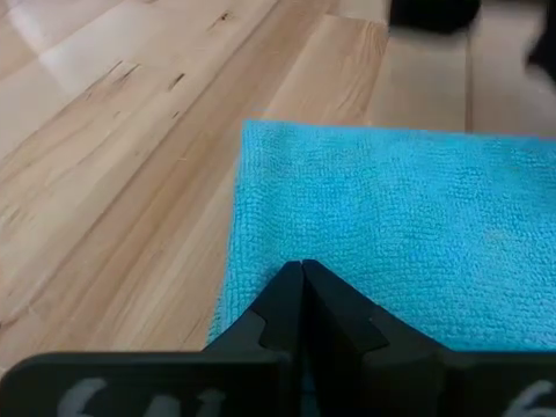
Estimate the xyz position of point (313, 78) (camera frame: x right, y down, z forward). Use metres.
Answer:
(0.017, -0.065, 0.187)

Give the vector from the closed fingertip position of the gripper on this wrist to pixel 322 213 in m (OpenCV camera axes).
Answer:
(0.009, -0.018, 0.019)

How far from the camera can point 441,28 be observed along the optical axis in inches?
6.75

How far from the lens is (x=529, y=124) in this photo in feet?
0.55

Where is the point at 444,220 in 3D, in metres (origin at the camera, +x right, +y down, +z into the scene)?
(0.055, 0.004, 0.127)

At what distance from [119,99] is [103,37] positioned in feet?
0.21

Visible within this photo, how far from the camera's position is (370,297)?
4.29 inches

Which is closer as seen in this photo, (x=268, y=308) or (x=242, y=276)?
(x=268, y=308)

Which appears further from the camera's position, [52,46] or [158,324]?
[52,46]

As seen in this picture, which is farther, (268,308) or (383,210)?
(383,210)

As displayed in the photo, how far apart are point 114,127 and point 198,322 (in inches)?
3.86

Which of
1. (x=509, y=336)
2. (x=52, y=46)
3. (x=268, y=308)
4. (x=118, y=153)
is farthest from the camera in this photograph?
(x=52, y=46)

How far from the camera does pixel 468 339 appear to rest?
10.1 centimetres

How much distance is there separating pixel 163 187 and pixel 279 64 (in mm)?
99

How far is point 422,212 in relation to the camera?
0.13 meters

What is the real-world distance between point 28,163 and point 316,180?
112mm

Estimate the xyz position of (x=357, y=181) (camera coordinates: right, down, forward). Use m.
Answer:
(0.029, -0.010, 0.137)

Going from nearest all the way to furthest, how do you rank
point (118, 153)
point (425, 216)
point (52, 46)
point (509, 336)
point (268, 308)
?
point (268, 308)
point (509, 336)
point (425, 216)
point (118, 153)
point (52, 46)

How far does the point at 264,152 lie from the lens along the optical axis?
0.14 metres

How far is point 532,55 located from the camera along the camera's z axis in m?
0.16

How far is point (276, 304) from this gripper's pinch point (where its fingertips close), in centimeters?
3.4

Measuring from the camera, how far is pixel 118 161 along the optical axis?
14.5 centimetres

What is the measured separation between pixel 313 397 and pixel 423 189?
0.268 ft

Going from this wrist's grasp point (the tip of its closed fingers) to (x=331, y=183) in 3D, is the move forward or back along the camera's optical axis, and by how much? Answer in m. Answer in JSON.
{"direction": "forward", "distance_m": 0.027}

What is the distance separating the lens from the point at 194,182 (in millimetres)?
139

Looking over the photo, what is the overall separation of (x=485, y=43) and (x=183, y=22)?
0.578 feet

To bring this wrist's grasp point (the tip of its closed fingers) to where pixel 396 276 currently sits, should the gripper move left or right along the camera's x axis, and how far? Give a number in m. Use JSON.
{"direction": "right", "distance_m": 0.029}
